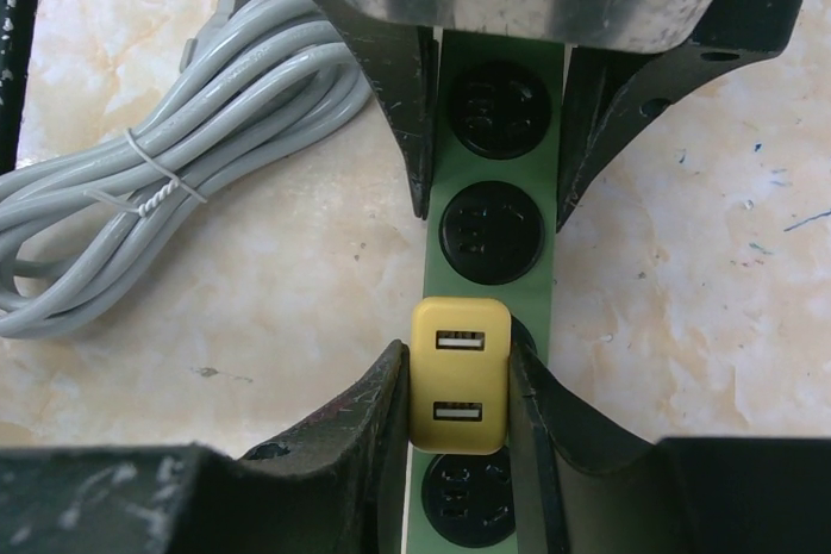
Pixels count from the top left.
Depth of the green socket strip seen at (472, 50) from the viewer in centimetres? Reply in plain English.
Answer:
In camera coordinates, the green socket strip seen at (472, 50) has a depth of 17.5 centimeters.
Is the yellow plug seen at (461, 327)'s width bigger than 1 centimeter?
Answer:
yes
Check the length of the yellow plug seen at (461, 327). (in centimetres) Reply in plain English.
Answer:
In the real world, the longest dimension of the yellow plug seen at (461, 327) is about 3.9 centimeters.
